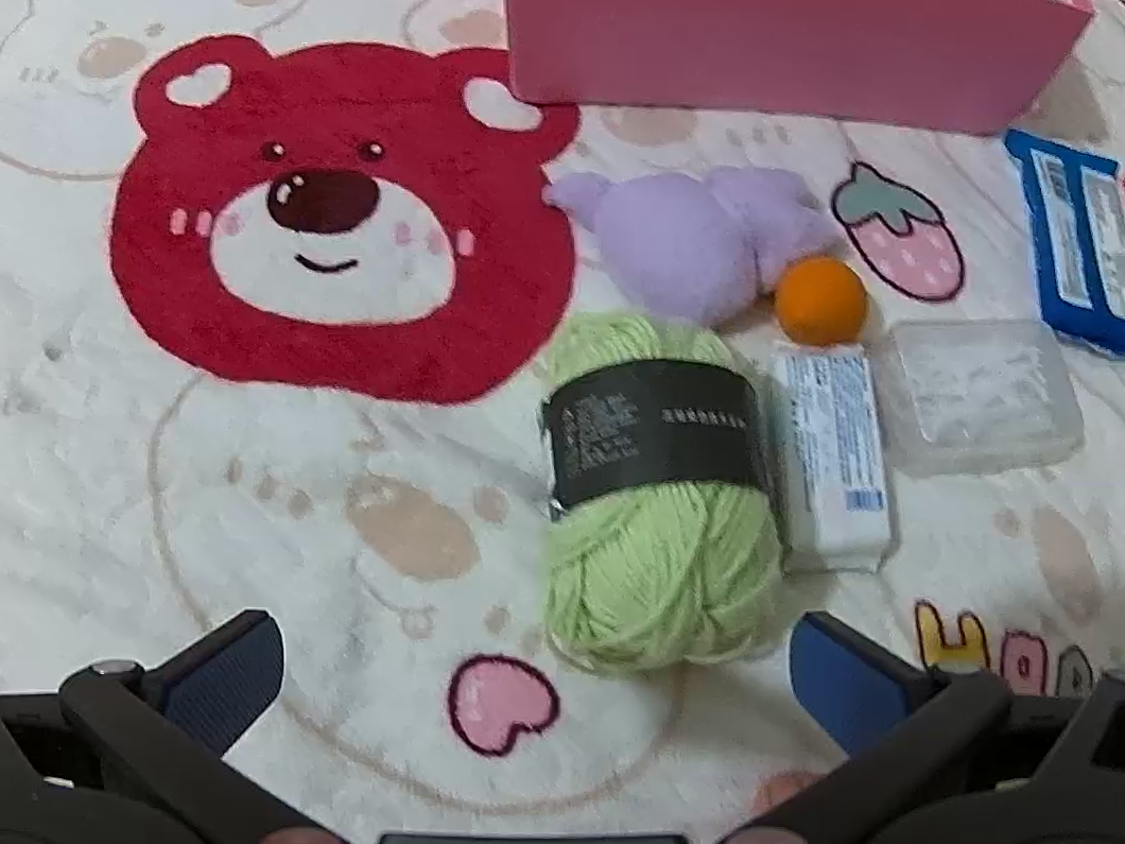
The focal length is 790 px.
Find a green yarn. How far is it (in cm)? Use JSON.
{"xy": [659, 502], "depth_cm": 22.9}
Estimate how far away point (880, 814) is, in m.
0.064
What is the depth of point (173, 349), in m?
0.328
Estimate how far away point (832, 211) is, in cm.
35.7
